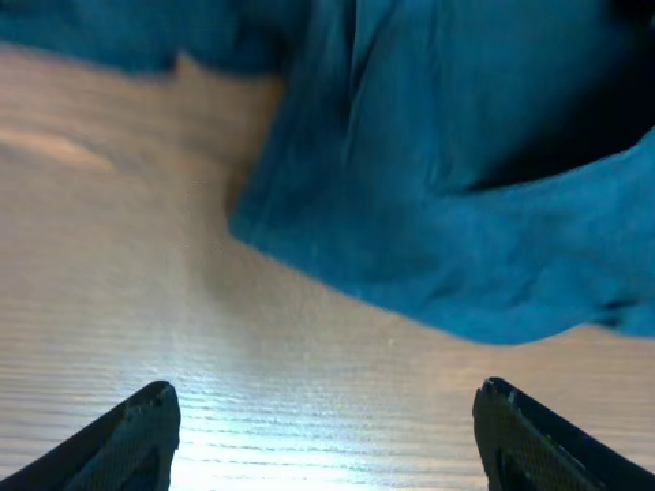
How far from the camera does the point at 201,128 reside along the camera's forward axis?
0.764ft

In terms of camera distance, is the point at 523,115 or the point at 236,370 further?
the point at 523,115

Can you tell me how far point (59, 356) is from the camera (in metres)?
0.210

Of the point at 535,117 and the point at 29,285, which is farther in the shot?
the point at 535,117

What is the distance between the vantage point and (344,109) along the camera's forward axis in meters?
0.234

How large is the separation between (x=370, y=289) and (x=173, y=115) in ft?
0.452

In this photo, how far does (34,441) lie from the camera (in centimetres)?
20.5

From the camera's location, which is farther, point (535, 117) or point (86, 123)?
point (535, 117)

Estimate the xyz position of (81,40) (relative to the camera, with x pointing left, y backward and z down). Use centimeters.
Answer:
(11.9, -21.3, -9.9)

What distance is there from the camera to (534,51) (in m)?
0.254

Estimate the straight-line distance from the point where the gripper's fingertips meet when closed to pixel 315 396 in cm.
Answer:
14.2

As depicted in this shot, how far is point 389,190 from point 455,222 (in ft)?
0.130

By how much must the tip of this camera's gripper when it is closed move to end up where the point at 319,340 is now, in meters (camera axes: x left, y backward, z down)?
(0.003, -0.138, 0.016)

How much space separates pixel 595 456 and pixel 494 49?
243 millimetres

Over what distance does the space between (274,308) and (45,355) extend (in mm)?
111

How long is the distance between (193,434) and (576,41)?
0.992 ft

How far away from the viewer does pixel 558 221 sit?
244mm

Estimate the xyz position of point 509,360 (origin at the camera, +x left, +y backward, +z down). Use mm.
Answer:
(-103, -250, 66)

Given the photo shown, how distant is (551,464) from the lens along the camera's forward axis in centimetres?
6.6

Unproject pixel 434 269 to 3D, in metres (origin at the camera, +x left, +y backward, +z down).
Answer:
(-0.057, -0.237, 0.013)

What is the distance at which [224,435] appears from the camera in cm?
22.0

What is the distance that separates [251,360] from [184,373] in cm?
3.3

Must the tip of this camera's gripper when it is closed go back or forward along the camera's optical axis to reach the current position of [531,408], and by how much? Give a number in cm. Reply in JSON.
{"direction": "back", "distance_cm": 1.9}

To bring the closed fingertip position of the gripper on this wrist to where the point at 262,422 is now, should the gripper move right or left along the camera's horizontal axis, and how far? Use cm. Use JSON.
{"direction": "left", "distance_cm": 3.2}

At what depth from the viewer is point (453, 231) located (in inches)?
9.39
